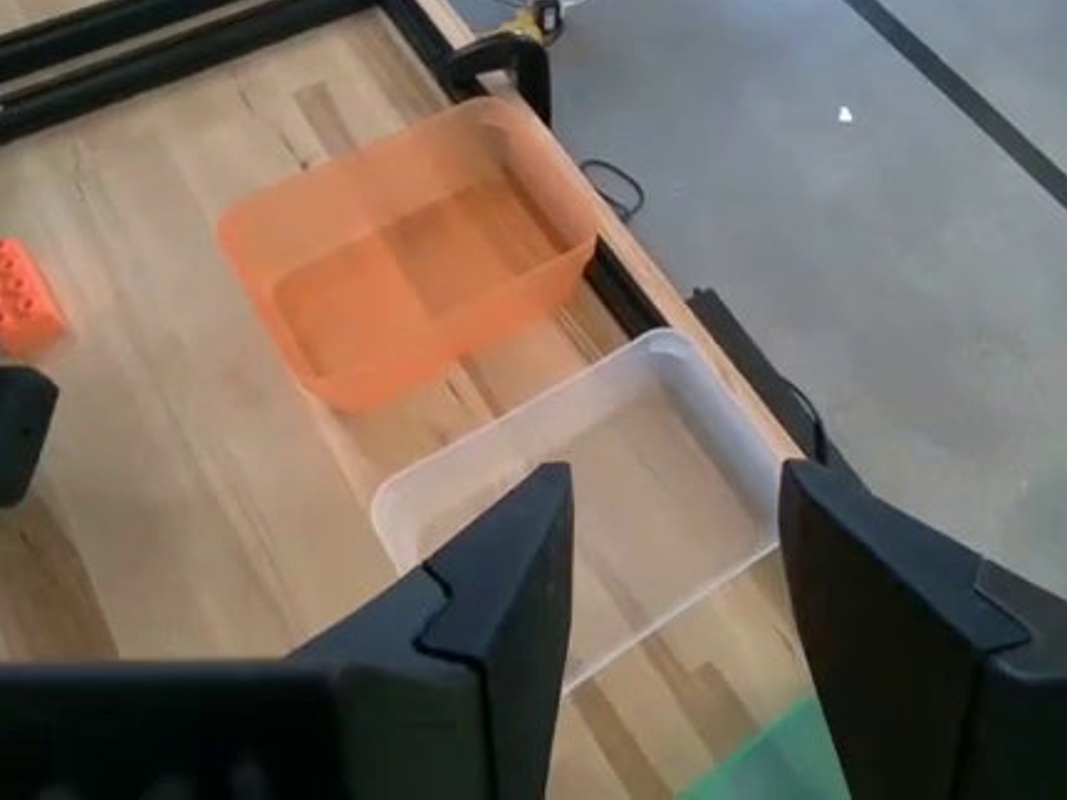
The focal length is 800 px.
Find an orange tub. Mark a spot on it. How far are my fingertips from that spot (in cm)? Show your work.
Where the fingertips would meet: pixel (688, 491), depth ≈ 10.9 cm
Orange tub: pixel (404, 253), depth ≈ 51.0 cm
Ahead = object depth − fingertip depth = 51.0 − 10.9 = 40.1 cm
Right of the fingertips ≈ -14.2 cm
Down from the fingertips ≈ -8.3 cm
Distance = √(ahead² + right² + down²) = √(40.1² + (-14.2)² + (-8.3)²) = 43.3 cm
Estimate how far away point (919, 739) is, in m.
0.068
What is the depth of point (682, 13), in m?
1.878
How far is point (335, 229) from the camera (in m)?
0.497
